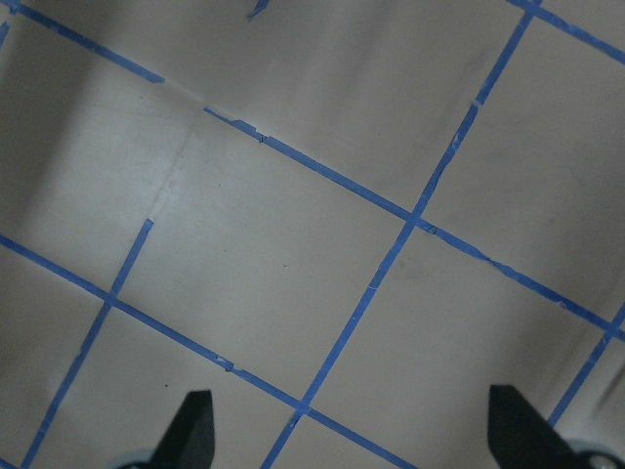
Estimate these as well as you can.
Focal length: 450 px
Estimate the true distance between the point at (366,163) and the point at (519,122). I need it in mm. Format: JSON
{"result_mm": 158}
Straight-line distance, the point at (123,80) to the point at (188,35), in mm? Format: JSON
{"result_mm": 85}
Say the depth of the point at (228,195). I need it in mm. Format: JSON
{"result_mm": 485}
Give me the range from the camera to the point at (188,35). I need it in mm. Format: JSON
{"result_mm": 473}
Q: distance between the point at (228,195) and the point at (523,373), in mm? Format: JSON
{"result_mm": 368}
